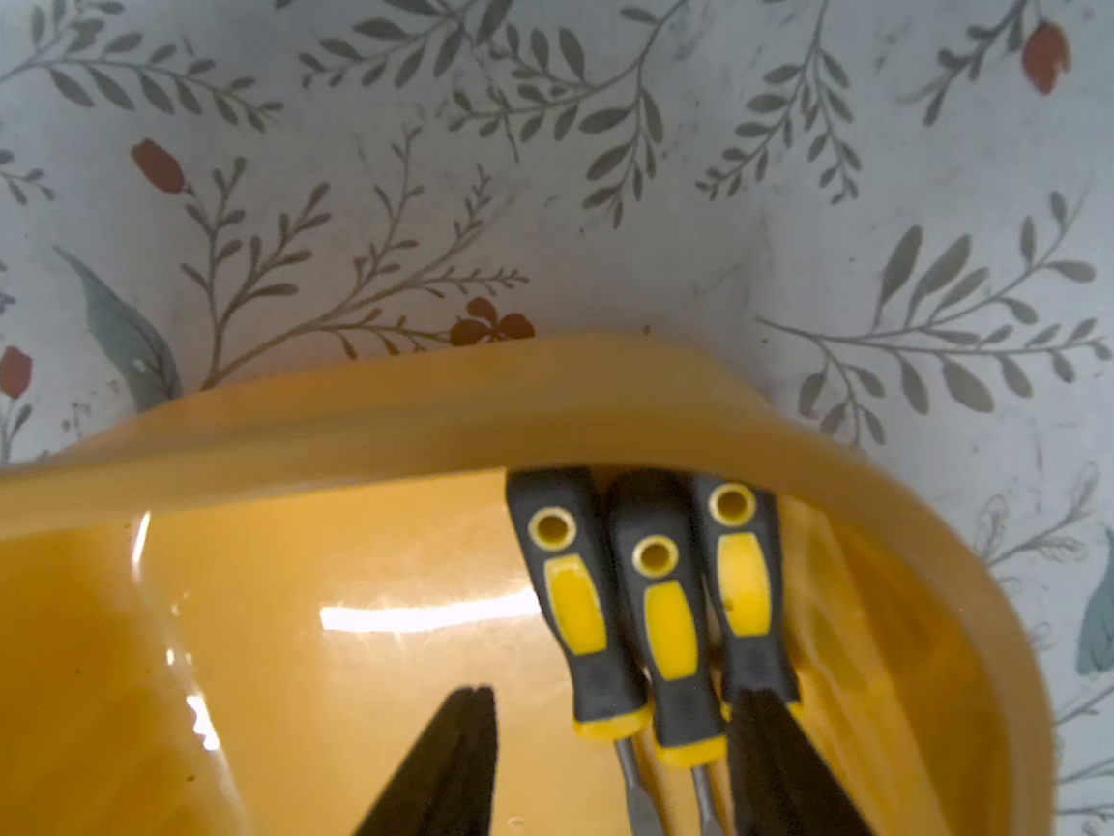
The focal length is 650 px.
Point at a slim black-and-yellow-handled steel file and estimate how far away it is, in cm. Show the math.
Pixel: (735, 511)
Opposite edges: (708, 593), (782, 584)
Size in pixels = sqrt((782 - 708)**2 + (593 - 584)**2) = 75 px
Actual size ~ 1.4 cm
Depth = focal length * actual size / size in pixels = 650 * 1.4 / 75 = 12.1 cm
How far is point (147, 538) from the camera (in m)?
0.133
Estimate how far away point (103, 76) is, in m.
0.113
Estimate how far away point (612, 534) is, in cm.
12.0
